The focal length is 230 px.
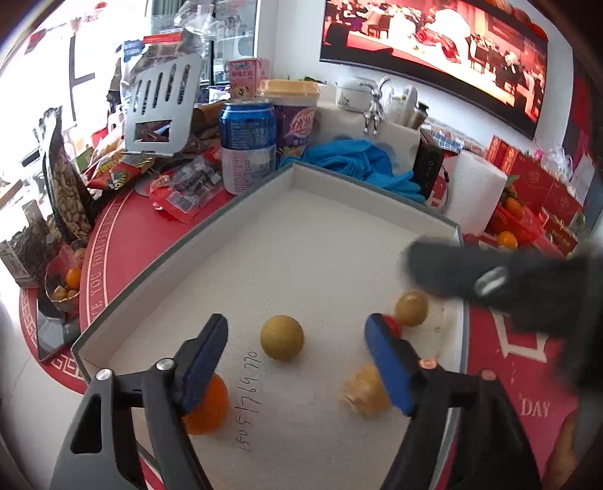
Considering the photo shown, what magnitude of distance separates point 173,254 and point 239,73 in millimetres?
261

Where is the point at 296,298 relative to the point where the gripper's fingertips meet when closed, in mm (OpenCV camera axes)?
(0, -5, 38)

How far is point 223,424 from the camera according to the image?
101 mm

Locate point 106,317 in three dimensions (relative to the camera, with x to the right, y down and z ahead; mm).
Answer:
(-121, 38, 107)

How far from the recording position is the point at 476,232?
254 mm

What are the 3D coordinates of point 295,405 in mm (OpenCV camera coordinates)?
(0, 85, 114)

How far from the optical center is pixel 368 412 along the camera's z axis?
0.099 meters

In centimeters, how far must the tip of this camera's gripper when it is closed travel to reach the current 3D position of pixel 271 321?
1.5

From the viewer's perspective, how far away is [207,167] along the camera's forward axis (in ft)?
0.888

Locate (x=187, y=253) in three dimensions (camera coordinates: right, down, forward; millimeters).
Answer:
(-83, -3, 162)

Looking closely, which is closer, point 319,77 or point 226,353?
point 226,353

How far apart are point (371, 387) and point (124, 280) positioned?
8.27 inches

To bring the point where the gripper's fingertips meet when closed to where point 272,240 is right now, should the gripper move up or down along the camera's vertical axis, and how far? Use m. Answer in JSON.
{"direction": "up", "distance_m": 0.050}

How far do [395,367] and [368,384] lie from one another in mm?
38

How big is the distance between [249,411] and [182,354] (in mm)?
62

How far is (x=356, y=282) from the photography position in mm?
183

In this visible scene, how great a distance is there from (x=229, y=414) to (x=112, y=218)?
27.2 cm

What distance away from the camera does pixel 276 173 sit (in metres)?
0.241

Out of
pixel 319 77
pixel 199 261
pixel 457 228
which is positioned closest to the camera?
pixel 199 261

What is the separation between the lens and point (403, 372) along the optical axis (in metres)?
0.068

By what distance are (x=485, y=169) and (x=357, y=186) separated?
0.171 m

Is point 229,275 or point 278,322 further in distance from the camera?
point 229,275

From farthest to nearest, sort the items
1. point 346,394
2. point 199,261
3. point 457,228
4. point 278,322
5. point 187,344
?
point 457,228
point 199,261
point 278,322
point 346,394
point 187,344

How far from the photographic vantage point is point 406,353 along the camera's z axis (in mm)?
78

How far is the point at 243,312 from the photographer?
0.156 meters

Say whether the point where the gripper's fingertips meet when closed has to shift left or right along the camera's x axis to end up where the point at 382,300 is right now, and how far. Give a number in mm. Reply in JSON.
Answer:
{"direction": "right", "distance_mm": 68}

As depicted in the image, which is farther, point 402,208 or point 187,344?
point 402,208
